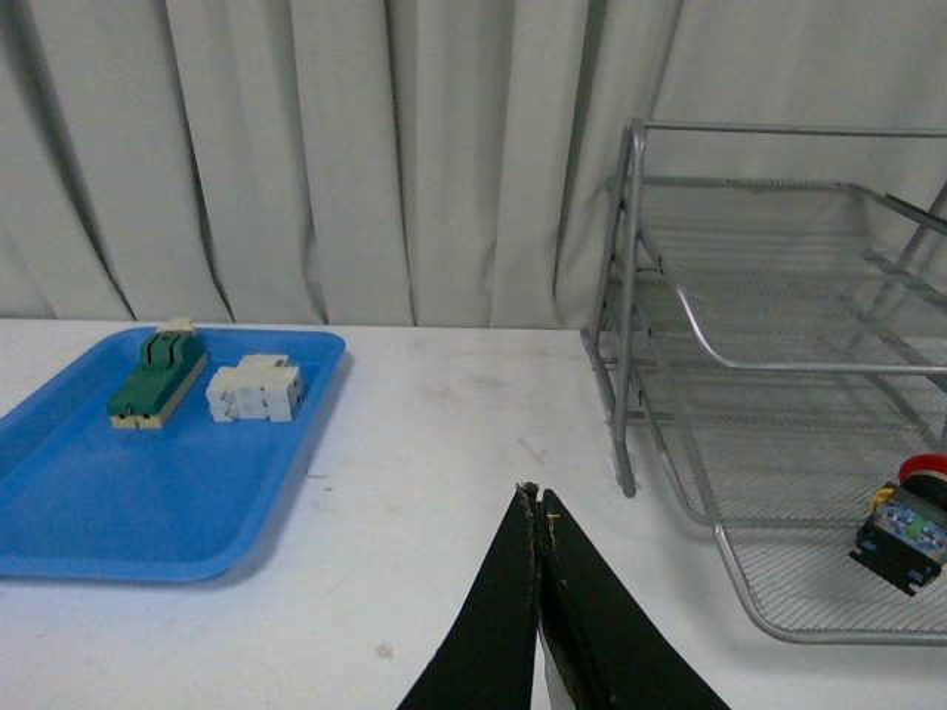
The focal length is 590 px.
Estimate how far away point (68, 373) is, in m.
0.576
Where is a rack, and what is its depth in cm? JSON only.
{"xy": [634, 309], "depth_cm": 48.1}
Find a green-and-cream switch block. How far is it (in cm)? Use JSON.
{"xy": [156, 382], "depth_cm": 55.7}
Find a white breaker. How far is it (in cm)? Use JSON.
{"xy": [253, 391], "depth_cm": 54.3}
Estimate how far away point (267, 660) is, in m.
0.350
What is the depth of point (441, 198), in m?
0.628
